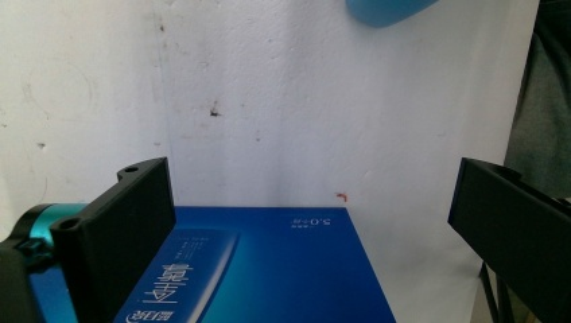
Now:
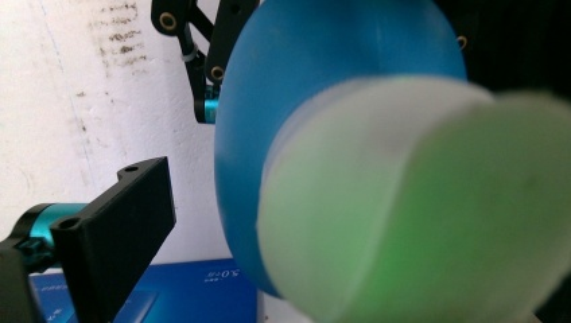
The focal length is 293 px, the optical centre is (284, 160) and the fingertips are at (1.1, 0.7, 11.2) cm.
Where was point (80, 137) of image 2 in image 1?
[155, 39]
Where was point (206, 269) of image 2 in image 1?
[289, 216]
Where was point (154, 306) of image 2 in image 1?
[238, 247]
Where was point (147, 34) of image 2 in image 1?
out of view
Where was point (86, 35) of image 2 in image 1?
out of view
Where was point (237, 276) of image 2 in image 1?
[330, 225]
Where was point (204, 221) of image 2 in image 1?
[287, 159]
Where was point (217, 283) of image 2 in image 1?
[308, 230]
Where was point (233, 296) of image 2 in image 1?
[331, 247]
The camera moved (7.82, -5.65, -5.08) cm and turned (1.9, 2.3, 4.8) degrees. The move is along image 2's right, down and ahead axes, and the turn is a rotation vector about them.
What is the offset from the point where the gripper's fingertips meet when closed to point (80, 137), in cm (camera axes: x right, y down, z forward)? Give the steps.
Match in image 1: (155, 39)
Lens distortion: small
Without the rotation = (155, 39) rotated by (-1.9, -2.3, -4.8) degrees = (133, 60)
Parallax in y = 60 − 137 = -77 px
Pixels from centre = 60 − 160 = -100 px
Depth = (focal length × move down − pixels from centre × move ahead) ÷ parallax = (293 × (-5.65) − (-100) × (-5.08)) ÷ (-77) = (-1655.45 − 508) ÷ (-77) = -2163.45 ÷ (-77) = 28.1 cm
Right of the camera ≈ -19.8 cm
Down from the camera ≈ -2.2 cm
Offset = (right, down, depth) − fingertips = (-19.8, -2.2, 28.1) − (1.1, 0.7, 11.2) = (-20.9, -2.9, 16.9) cm
If I closed now, would that point be between the fingertips? no
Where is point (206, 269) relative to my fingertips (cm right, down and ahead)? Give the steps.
Match in image 1: (289, 216)
Lens distortion: small
Without the rotation = (289, 216) rotated by (-1.9, -2.3, -4.8) degrees = (282, 226)
Parallax in x = 282 − 206 = 76 px
Pixels from centre = 282 − 284 = -2 px
Depth = (focal length × move right − pixels from centre × move ahead) ÷ parallax = (293 × 7.82 − (-2) × (-5.08)) ÷ 76 = (2291.26 − 10.16) ÷ 76 = 2281.1 ÷ 76 = 30.0 cm
Right of the camera = (x − centre x) × depth ÷ focal length = (206 − 284) × 30.0 ÷ 293 = -8.0 cm
Down from the camera = (y − centre y) × depth ÷ focal length = (269 − 160) × 30.0 ÷ 293 = 11.2 cm
Offset = (right, down, depth) − fingertips = (-8.0, 11.2, 30.0) − (1.1, 0.7, 11.2) = (-9.1, 10.5, 18.8) cm
If I closed now, would that point be between the fingertips? no
